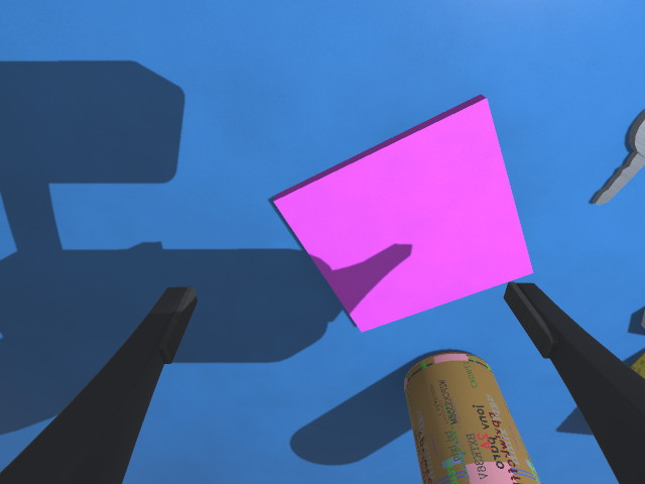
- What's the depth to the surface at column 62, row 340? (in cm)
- Looks like 21.4 centimeters.
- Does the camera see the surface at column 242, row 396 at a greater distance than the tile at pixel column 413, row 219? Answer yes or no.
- Yes.
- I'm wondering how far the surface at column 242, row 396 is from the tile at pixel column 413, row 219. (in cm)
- Approximately 16.9 centimeters.
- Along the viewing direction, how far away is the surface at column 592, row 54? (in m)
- 0.128 meters.
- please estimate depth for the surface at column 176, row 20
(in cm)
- It's about 12.4 centimeters away.
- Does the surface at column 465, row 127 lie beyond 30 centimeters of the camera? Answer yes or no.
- No.
